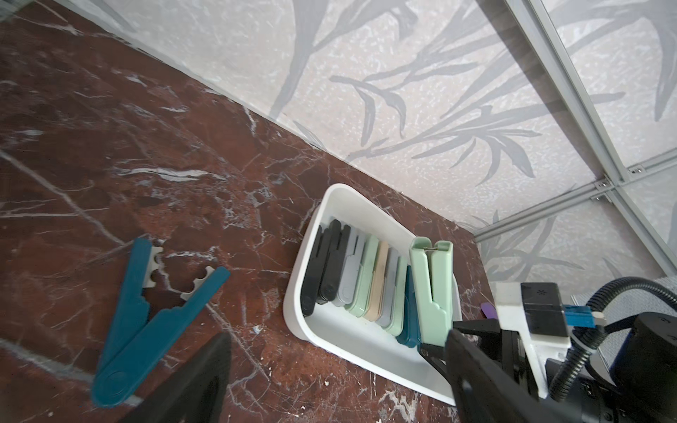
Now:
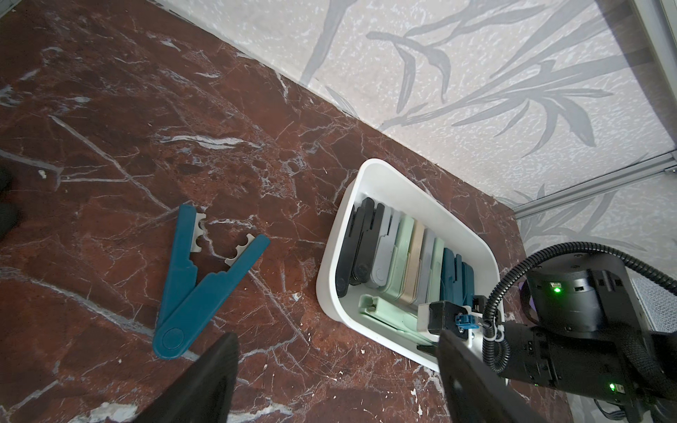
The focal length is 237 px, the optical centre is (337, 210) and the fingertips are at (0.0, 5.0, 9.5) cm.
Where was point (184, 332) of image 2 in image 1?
[130, 375]
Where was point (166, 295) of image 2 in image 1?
[112, 336]
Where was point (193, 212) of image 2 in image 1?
[148, 245]
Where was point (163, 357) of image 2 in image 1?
[103, 406]
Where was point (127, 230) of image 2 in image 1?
[72, 267]
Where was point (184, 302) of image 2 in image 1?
[132, 342]
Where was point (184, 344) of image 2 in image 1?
[129, 388]
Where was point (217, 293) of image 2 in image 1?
[170, 330]
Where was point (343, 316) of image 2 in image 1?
[310, 335]
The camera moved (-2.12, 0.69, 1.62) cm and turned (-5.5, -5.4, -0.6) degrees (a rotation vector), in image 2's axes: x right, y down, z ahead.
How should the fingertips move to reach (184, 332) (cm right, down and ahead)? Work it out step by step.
Same point in image 1: (130, 375)
Lens distortion: small, but non-square pixels can throw off triangulation
Depth ≈ 21.9 cm
Right of the camera ≈ -14.1 cm
Down from the camera ≈ 10.6 cm
From the fingertips = (right, down, depth) - fingertips = (-14.1, 10.6, 21.9) - (0.0, 5.0, 9.5) = (-14.1, 5.6, 12.4) cm
Would closing now pinch that exact spot? no
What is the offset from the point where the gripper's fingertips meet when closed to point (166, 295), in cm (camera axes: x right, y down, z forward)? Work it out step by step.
Same point in image 1: (112, 336)
Lens distortion: small
With the camera's turn undone = (112, 336) rotated by (5.5, 5.4, 0.6) degrees = (158, 298)
Shift in x = 158 - 166 = -8 px, too small to triangulate
Depth ≈ 22.4 cm
Right of the camera ≈ -16.1 cm
Down from the camera ≈ 7.6 cm
From the fingertips = (right, down, depth) - fingertips = (-16.1, 7.6, 22.4) - (0.0, 5.0, 9.5) = (-16.1, 2.6, 12.9) cm
Would closing now pinch that exact spot? no
